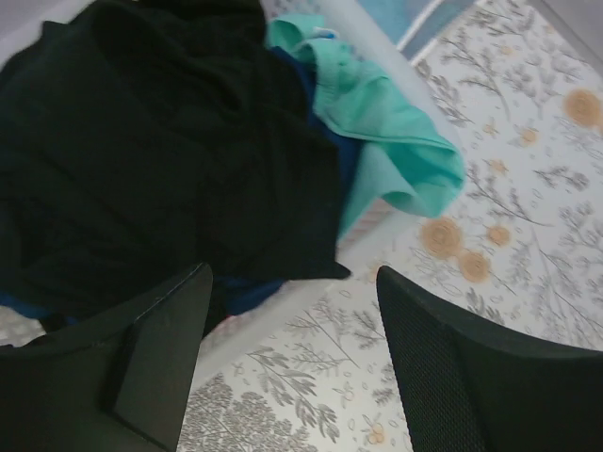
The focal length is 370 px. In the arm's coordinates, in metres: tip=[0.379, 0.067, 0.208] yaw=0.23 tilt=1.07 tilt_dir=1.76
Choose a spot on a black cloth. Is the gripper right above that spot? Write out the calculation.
Black cloth: pixel (160, 151)
Going straight down, the gripper lands at: (282, 283)
Error right in the picture ~ -0.064 m
Error up in the picture ~ 0.062 m
Picture right, in the arm's axes = (cos(yaw), sin(yaw)) = (cos(0.23), sin(0.23)) = (0.974, 0.228)
Picture up, in the arm's axes = (-sin(yaw), cos(yaw)) = (-0.228, 0.974)
Move = error right * picture right + error up * picture up = -0.064 * (0.974, 0.228) + 0.062 * (-0.228, 0.974) = (-0.076, 0.046) m
Goal = tip + move = (0.379, 0.067) + (-0.076, 0.046) = (0.303, 0.113) m
Length of the move = sqrt((-0.076)**2 + 0.046**2) = 0.089 m
Lined up (within 0.02 m)? 0.089 >= 0.02, so no
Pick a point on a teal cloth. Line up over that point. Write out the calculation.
Teal cloth: pixel (411, 167)
Going straight down, the gripper lands at: (282, 283)
Error right in the picture ~ 0.084 m
Error up in the picture ~ 0.076 m
Picture right, in the arm's axes = (cos(yaw), sin(yaw)) = (cos(0.23), sin(0.23)) = (0.974, 0.228)
Picture up, in the arm's axes = (-sin(yaw), cos(yaw)) = (-0.228, 0.974)
Move = error right * picture right + error up * picture up = 0.084 * (0.974, 0.228) + 0.076 * (-0.228, 0.974) = (0.064, 0.093) m
Goal = tip + move = (0.379, 0.067) + (0.064, 0.093) = (0.443, 0.160) m
Length of the move = sqrt(0.064**2 + 0.093**2) = 0.113 m
Already lined up (within 0.02 m)? 0.113 >= 0.02, so no
